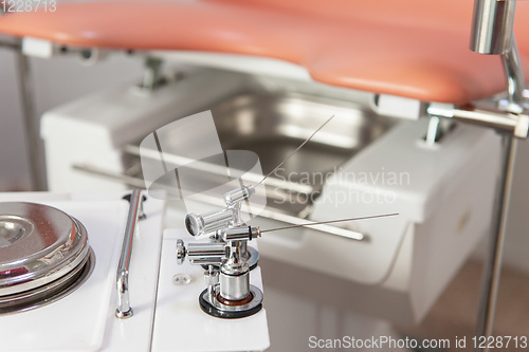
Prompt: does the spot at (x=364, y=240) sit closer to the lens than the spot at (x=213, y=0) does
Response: Yes.

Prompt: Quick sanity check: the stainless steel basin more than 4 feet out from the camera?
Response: Yes.

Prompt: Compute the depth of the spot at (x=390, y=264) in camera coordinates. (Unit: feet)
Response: It's about 4.7 feet away.

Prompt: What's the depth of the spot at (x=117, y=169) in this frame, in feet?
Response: Around 5.3 feet.

